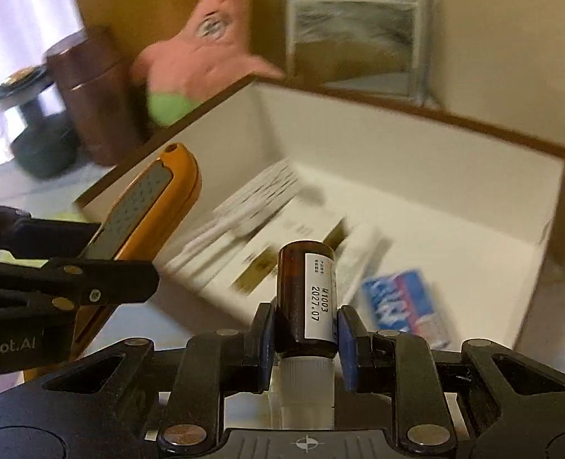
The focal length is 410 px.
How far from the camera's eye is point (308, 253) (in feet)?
0.48

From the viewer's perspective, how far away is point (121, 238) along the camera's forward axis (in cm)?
17.7

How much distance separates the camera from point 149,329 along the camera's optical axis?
367 millimetres

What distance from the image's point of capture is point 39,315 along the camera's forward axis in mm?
96

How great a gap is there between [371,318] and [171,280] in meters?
0.15

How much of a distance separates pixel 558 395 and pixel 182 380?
0.07 m

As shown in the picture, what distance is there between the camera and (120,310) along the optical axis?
15.20 inches

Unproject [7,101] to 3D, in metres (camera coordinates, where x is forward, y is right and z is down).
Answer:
(0.491, -0.404, -0.182)

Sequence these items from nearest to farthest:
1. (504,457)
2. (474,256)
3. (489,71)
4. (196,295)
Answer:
(504,457), (196,295), (474,256), (489,71)

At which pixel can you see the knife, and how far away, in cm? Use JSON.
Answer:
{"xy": [146, 209], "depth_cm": 18.3}

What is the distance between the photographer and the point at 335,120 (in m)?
0.41

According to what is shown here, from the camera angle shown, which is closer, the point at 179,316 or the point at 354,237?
the point at 179,316

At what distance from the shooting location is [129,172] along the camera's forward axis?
0.36m

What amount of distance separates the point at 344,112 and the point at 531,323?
264 mm

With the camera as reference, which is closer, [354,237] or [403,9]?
[354,237]

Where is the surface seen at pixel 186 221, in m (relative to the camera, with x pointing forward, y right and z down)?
(0.440, -0.103, -0.008)

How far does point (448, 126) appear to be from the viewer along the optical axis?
12.97 inches

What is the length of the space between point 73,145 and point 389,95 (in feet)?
1.57
